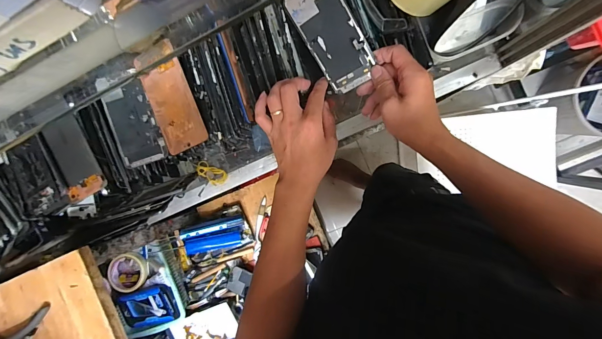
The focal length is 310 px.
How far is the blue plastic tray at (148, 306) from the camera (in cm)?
77.7
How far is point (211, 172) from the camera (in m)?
0.545
